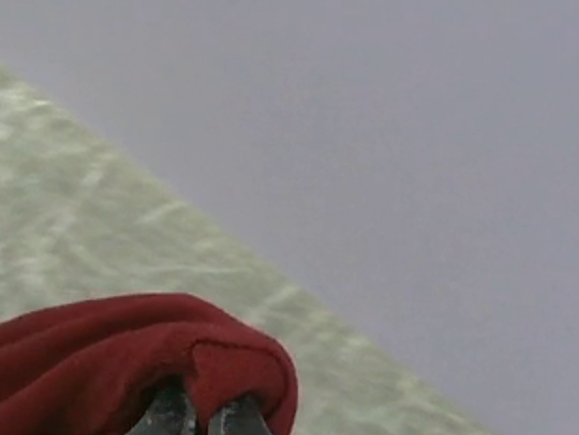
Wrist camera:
### How far does the camera sit from point <336, 327> (mm)?
~787 mm

### Which of point <118, 195> and point <25, 299> is at the greater distance from the camera?
point <118, 195>

### Say how far point <336, 327> is from point <441, 282>. Measure in mm.
~129 mm

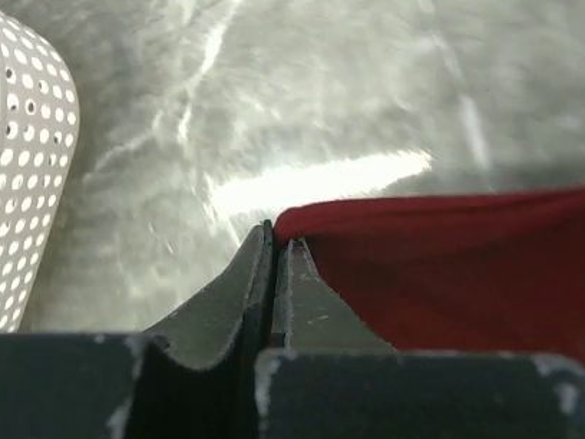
### How far does the camera sit from point <298, 244> (mm)?
~128 mm

### Which of point <357, 137> and point <366, 231> is at the greater distance from the camera?
point <357, 137>

### Say how far point <212, 148> is from point <298, 244>. Measure in mm.
~167 mm

